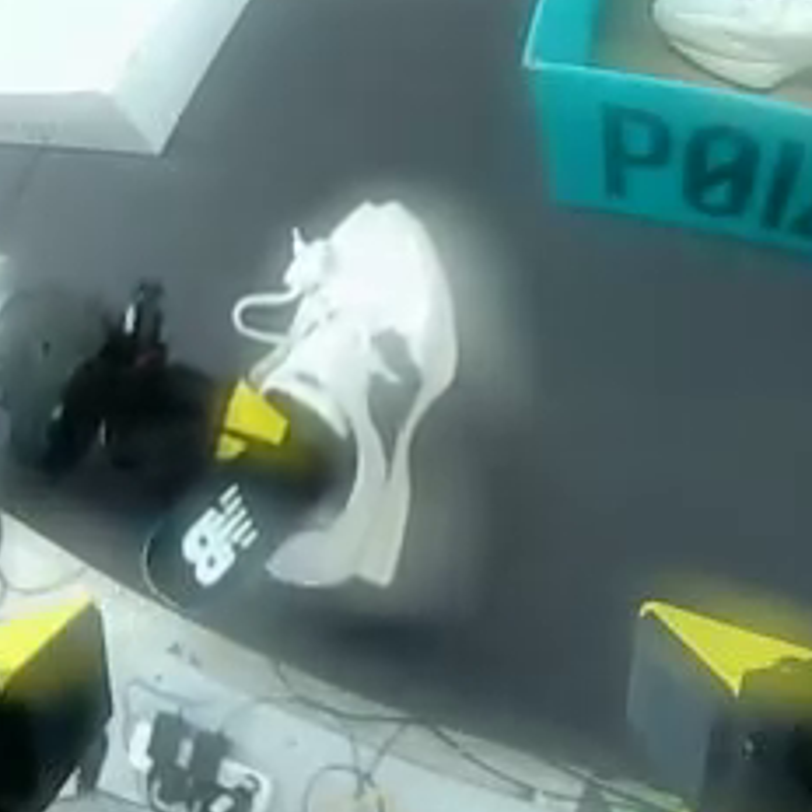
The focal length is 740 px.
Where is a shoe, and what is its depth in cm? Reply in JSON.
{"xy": [358, 358], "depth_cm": 47.4}
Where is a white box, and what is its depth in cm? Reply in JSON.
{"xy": [89, 43], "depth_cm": 68.3}
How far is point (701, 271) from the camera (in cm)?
51.2
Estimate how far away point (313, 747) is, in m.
1.07
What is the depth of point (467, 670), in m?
0.46
